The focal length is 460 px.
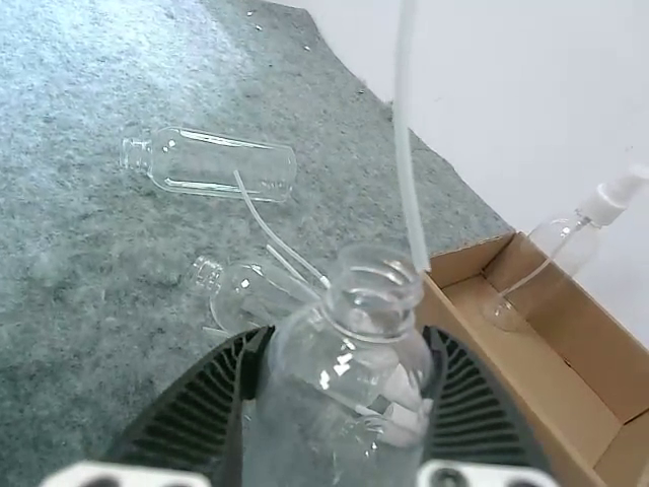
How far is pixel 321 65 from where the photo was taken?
0.596 metres

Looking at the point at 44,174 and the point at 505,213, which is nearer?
the point at 44,174

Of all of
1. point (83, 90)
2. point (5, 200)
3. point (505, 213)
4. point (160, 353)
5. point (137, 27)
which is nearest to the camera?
point (160, 353)

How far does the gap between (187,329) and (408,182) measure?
0.281 meters

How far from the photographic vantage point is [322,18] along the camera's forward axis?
661 millimetres

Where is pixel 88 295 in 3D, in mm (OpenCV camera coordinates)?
(-121, 25, 225)

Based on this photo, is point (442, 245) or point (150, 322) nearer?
point (150, 322)

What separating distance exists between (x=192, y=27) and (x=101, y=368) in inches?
16.65

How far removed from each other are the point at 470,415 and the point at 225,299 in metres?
0.189

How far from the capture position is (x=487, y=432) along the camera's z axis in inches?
3.39

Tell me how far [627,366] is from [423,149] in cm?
31.2

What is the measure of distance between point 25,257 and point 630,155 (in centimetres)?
46.4

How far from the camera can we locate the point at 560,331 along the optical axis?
1.163 ft

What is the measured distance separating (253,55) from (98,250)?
0.355 metres

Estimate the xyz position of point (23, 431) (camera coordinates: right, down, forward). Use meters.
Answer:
(-0.118, 0.071, 0.173)

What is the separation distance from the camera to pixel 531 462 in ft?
0.255

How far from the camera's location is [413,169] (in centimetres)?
48.9

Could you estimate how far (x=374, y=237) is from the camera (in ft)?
1.209

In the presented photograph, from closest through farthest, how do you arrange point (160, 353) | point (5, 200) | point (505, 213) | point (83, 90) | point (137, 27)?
point (160, 353)
point (5, 200)
point (83, 90)
point (137, 27)
point (505, 213)

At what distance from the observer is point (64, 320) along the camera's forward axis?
0.692ft

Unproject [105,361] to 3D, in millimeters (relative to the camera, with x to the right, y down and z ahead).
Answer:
(-103, 53, 206)

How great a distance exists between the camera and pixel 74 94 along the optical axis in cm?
33.2

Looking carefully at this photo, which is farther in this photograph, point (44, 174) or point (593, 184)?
point (593, 184)
